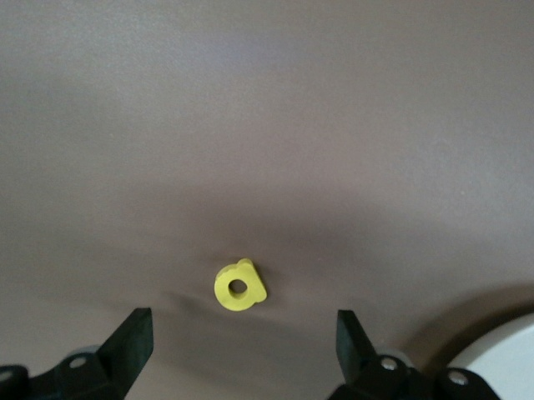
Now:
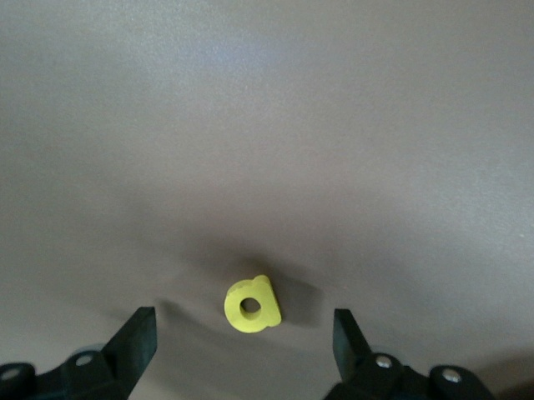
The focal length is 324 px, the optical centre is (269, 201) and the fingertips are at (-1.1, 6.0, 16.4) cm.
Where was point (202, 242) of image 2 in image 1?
[188, 236]
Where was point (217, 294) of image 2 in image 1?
[206, 279]
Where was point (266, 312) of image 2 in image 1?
[252, 291]
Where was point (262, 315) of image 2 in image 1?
[249, 293]
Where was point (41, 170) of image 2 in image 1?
[29, 191]
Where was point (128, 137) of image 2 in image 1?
[106, 150]
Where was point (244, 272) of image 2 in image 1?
[229, 258]
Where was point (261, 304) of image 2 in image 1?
[247, 284]
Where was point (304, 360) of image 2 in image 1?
[292, 330]
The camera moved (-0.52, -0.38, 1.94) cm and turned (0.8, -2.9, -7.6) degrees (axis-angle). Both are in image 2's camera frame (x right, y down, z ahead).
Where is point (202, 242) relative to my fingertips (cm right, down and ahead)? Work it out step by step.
Same point in image 1: (188, 236)
Lens distortion: small
With the camera's turn undone = (188, 236) rotated by (-0.8, 2.9, 7.6) degrees = (201, 230)
Parallax in y = 230 - 242 = -12 px
Pixels from centre = 230 - 201 = 29 px
Depth = (focal length * move down - pixels from centre * move ahead) / parallax = (324 * (-0.38) - 29 * 1.94) / (-12) = (-123.12 - 56.26) / (-12) = -179.38 / (-12) = 14.9 cm
Right of the camera = (x - centre x) * depth / focal length = (202 - 269) * 14.9 / 324 = -3.1 cm
Down from the camera = (y - centre y) * depth / focal length = (242 - 201) * 14.9 / 324 = 1.9 cm
Offset = (right, down, depth) - fingertips = (-3.1, 1.9, 14.9) - (-1.1, 6.0, 16.4) = (-2.0, -4.1, -1.5) cm
Would the fingertips close on that exact spot? no
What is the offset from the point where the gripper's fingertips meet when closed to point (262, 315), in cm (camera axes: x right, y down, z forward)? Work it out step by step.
Same point in image 1: (249, 293)
Lens distortion: small
With the camera's turn undone = (249, 293) rotated by (-0.8, 2.9, 7.6) degrees = (253, 295)
Parallax in y = 295 - 315 = -20 px
Pixels from centre = 295 - 201 = 94 px
Depth = (focal length * move down - pixels from centre * move ahead) / parallax = (324 * (-0.38) - 94 * 1.94) / (-20) = (-123.12 - 182.36) / (-20) = -305.48 / (-20) = 15.3 cm
Right of the camera = (x - centre x) * depth / focal length = (262 - 269) * 15.3 / 324 = -0.3 cm
Down from the camera = (y - centre y) * depth / focal length = (315 - 201) * 15.3 / 324 = 5.4 cm
Offset = (right, down, depth) - fingertips = (-0.3, 5.4, 15.3) - (-1.1, 6.0, 16.4) = (0.8, -0.6, -1.1) cm
Would the fingertips close on that exact spot? yes
